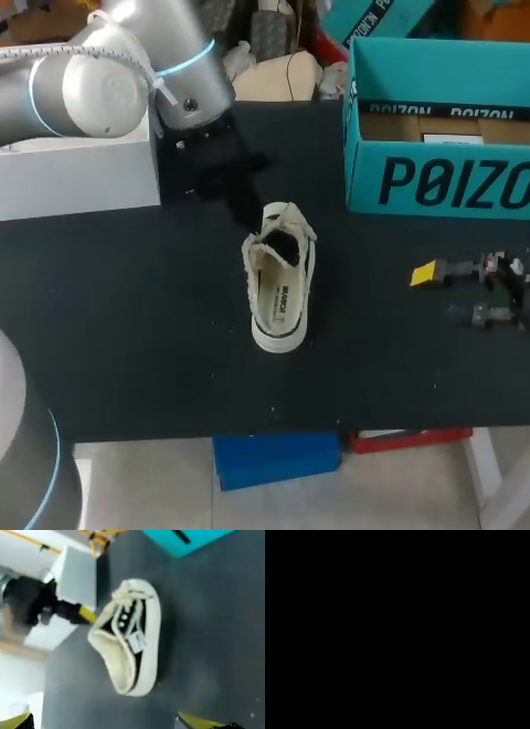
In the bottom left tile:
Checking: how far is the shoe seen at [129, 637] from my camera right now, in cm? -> ~33.5 centimeters.
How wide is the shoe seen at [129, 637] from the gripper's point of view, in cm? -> ~14.2 centimeters.
